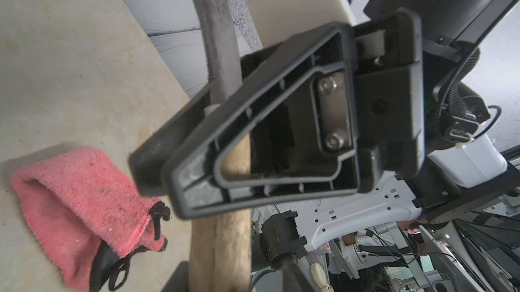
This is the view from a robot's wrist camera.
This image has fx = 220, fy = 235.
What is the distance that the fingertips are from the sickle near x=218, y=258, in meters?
0.027 m
